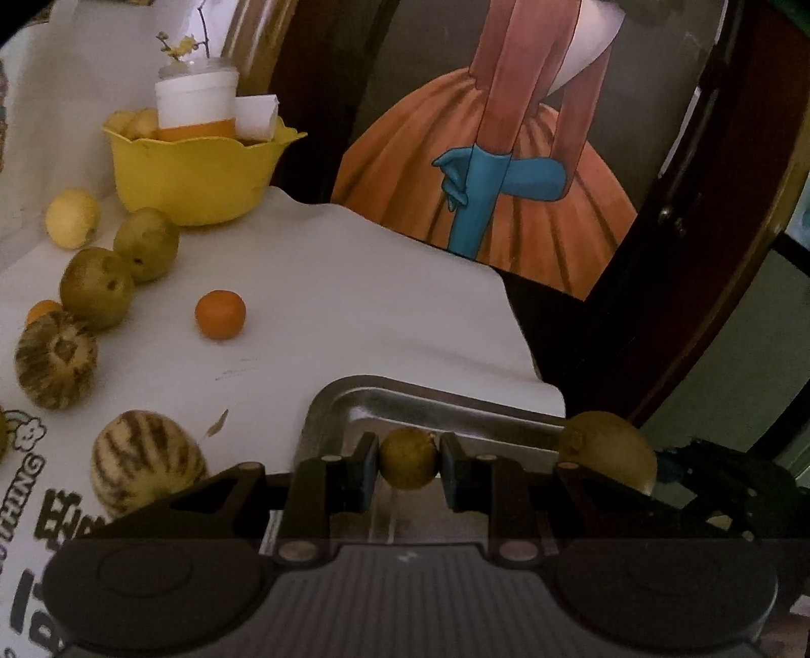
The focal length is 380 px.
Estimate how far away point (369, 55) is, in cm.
48.6
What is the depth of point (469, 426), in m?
0.229
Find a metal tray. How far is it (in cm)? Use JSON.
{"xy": [355, 400], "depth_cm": 21.3}
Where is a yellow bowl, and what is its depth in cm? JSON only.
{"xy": [195, 172], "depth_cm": 24.9}
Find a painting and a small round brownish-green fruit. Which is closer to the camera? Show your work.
Painting: at (507, 193), depth ≈ 64.8 cm
Small round brownish-green fruit: at (408, 456), depth ≈ 12.9 cm
Depths: 12.9 < 64.8
Closer: small round brownish-green fruit
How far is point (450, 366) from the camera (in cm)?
28.1
